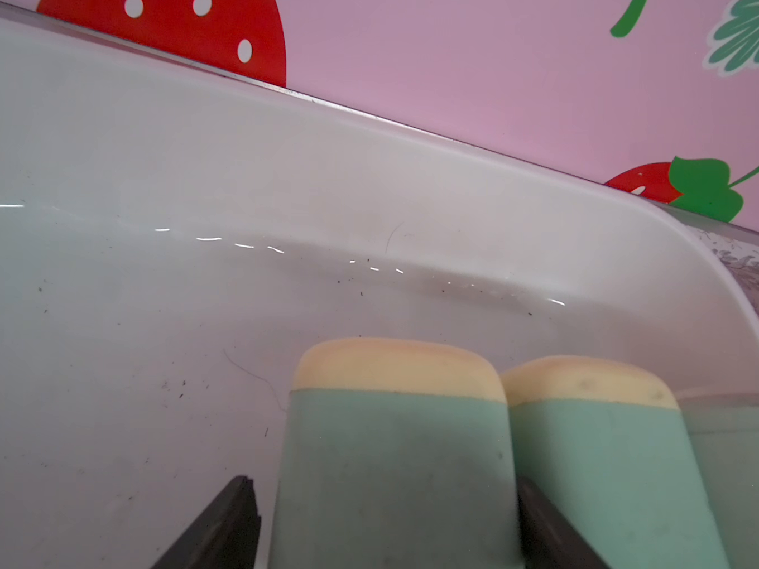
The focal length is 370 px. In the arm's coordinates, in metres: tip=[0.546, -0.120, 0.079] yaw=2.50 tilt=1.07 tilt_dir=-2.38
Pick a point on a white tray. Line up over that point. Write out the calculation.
White tray: pixel (46, 452)
Spot straight below the gripper: (340, 503)
Gap right in the image ≈ -0.102 m
Gap up in the image ≈ 0.013 m
Image right, in the arm's axes = (cos(yaw), sin(yaw)) = (cos(2.50), sin(2.50)) = (-0.801, 0.598)
Image up, in the arm's axes = (-sin(yaw), cos(yaw)) = (-0.598, -0.801)
Move = gap right × image right + gap up × image up = -0.102 × (-0.801, 0.598) + 0.013 × (-0.598, -0.801) = (0.074, -0.071) m
New position = tip + move = (0.546, -0.120) + (0.074, -0.071) = (0.620, -0.191) m
Distance to move = √(0.074² + (-0.071)²) = 0.103 m
Lined up already (within 0.02 m)? 0.103 ≥ 0.02, so no
